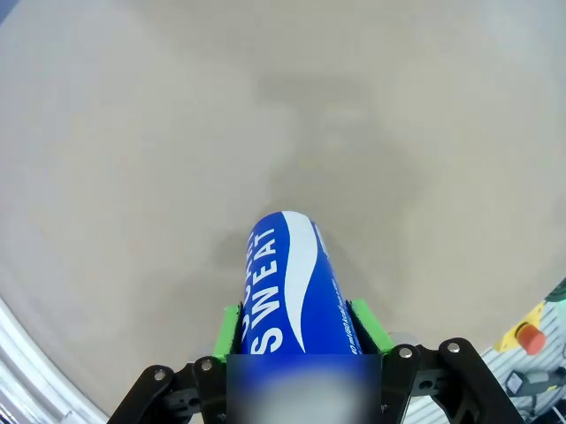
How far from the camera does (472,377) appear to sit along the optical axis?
8.2cm

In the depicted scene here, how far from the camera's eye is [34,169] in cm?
22.5

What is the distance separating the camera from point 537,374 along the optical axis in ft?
1.484

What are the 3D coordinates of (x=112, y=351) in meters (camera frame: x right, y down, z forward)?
(-0.178, 0.123, 0.272)

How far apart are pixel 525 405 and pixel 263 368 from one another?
75.8 centimetres

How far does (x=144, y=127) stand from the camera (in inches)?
8.71

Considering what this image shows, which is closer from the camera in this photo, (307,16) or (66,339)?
(307,16)

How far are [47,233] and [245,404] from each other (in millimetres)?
271

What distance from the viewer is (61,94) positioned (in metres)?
0.210

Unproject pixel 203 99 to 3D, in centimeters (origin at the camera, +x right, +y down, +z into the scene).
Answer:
(-6.3, -9.6, 21.7)

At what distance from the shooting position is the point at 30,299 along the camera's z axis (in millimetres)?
258

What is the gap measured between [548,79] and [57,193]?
469 millimetres

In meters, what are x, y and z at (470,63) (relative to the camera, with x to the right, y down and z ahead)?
(0.149, -0.137, 0.209)

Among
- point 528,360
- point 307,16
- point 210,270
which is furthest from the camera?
point 528,360

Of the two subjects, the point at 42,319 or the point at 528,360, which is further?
the point at 528,360

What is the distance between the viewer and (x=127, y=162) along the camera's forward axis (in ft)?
0.746

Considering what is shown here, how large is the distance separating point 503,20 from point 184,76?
281 mm

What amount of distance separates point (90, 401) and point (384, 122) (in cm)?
42.9

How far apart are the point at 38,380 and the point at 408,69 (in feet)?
1.702

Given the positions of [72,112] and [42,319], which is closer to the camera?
[72,112]

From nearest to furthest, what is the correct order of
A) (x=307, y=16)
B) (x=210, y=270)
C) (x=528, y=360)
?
(x=307, y=16)
(x=210, y=270)
(x=528, y=360)

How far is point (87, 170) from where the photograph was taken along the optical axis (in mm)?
228

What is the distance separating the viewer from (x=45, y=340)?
27.1 cm
